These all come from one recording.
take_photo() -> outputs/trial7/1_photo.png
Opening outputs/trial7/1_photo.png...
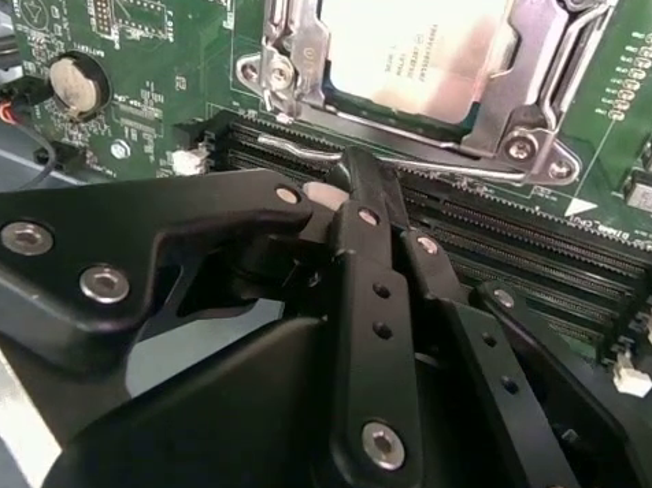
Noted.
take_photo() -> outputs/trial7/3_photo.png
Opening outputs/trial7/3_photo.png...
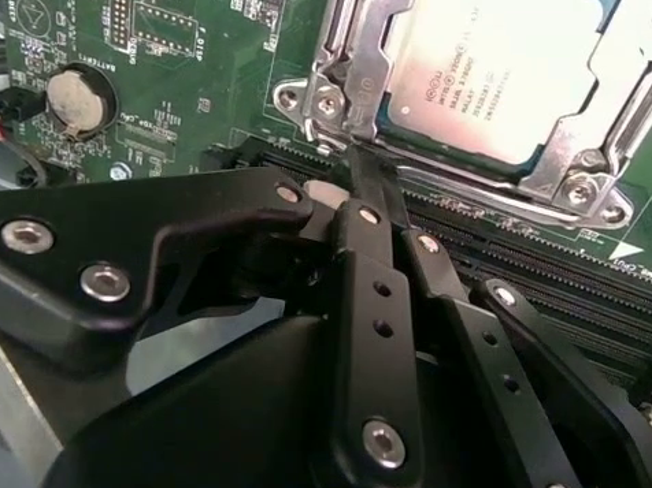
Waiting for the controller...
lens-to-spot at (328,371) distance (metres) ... 0.075
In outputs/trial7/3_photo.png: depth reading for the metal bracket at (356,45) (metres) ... 0.134
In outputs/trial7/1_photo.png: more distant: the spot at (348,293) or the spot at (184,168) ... spot at (184,168)
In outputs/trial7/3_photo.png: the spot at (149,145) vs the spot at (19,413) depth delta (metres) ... 0.111
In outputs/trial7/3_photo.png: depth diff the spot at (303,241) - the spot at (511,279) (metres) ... -0.055
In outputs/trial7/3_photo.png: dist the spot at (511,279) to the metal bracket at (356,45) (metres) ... 0.084
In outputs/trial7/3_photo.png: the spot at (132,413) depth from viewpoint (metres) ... 0.062
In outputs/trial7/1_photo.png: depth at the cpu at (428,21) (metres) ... 0.129
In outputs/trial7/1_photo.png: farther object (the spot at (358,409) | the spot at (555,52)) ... spot at (555,52)
